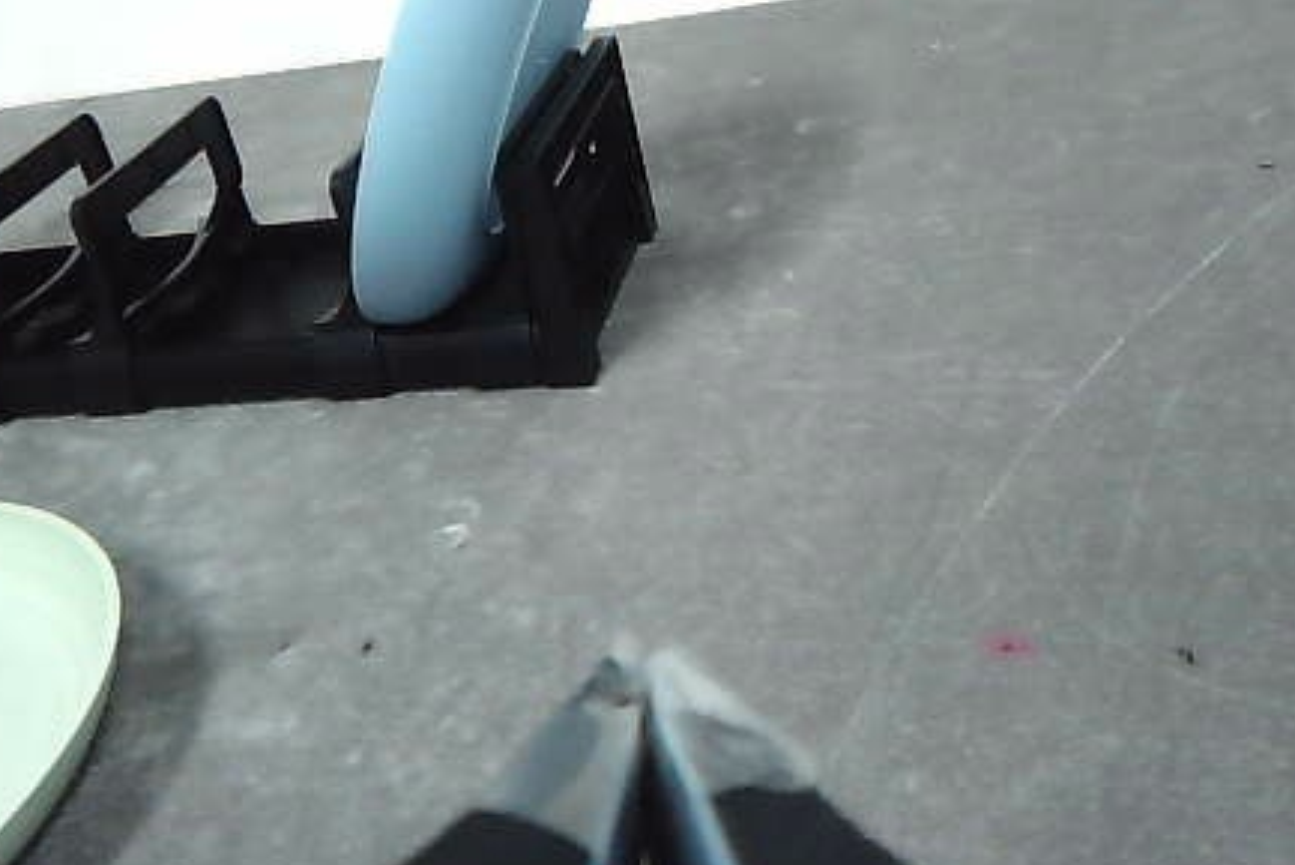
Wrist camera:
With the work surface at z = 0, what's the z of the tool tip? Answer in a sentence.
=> I'd estimate 12 centimetres.
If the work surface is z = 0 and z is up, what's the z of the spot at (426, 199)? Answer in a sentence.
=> It's 8 centimetres up.
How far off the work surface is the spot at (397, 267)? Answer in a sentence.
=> It's 5 centimetres up.
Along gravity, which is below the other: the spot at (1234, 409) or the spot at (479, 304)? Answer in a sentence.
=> The spot at (1234, 409) is lower.
